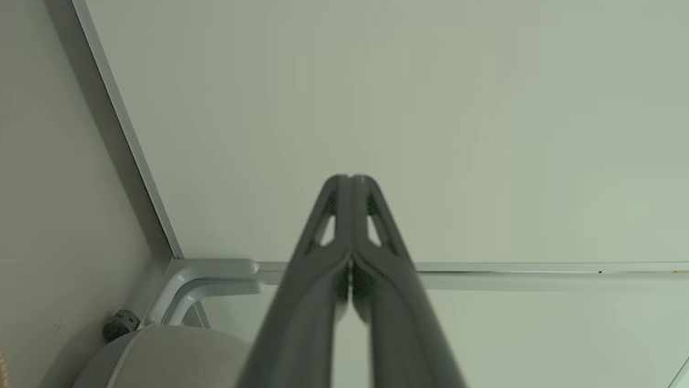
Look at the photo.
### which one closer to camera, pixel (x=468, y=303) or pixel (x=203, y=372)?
pixel (x=203, y=372)

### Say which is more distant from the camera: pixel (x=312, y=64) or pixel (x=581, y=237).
pixel (x=581, y=237)

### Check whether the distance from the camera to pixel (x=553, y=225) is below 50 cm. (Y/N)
N

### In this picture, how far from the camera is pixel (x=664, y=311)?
roughly 95.4 cm

